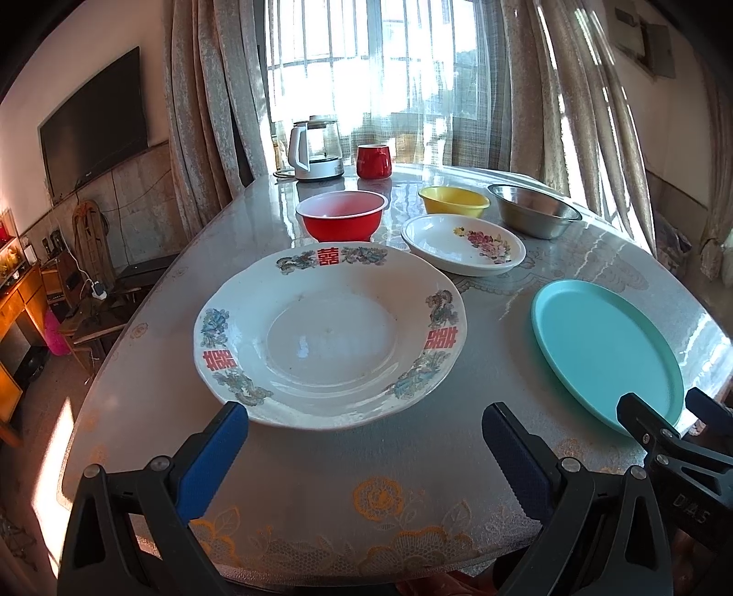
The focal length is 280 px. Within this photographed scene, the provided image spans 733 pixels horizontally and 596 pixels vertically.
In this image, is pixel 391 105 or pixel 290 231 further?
pixel 391 105

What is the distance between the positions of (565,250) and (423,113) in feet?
3.065

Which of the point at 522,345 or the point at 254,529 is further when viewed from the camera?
the point at 522,345

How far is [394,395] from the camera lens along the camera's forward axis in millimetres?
140

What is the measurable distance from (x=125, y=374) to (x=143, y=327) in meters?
0.068

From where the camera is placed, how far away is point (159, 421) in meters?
0.157

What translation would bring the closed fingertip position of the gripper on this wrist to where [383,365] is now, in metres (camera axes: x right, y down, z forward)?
(0.013, -0.004, 0.053)

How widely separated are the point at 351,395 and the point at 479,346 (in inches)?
4.31

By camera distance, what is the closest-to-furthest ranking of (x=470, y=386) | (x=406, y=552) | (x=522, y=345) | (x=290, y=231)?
(x=406, y=552)
(x=470, y=386)
(x=522, y=345)
(x=290, y=231)

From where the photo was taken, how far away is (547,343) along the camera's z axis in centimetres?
19.8

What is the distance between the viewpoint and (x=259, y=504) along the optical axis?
0.400ft

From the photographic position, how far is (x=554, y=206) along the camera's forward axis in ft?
1.286

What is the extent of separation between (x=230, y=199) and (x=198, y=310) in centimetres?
97.9

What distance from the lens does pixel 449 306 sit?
0.194m

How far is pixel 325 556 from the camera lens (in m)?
0.101

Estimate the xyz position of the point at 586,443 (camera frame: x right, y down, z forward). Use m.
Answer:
(0.151, 0.084, 0.131)

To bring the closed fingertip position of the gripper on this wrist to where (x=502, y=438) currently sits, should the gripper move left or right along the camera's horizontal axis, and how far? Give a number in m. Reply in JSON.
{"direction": "right", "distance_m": 0.051}

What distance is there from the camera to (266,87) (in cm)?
77.8

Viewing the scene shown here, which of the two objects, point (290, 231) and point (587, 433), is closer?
point (587, 433)

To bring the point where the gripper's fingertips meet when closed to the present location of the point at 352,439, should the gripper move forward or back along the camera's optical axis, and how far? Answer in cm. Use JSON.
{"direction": "forward", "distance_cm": 2.4}

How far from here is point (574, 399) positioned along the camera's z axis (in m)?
0.160

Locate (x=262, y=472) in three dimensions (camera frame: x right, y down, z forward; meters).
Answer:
(-0.058, 0.088, 0.137)

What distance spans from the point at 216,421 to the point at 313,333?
130 millimetres

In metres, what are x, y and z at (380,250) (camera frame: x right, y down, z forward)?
(0.015, -0.065, 0.258)

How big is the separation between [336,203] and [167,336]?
27.7 cm

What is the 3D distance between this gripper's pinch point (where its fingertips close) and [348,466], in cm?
4.9

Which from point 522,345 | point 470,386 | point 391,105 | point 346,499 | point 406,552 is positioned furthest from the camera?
point 391,105
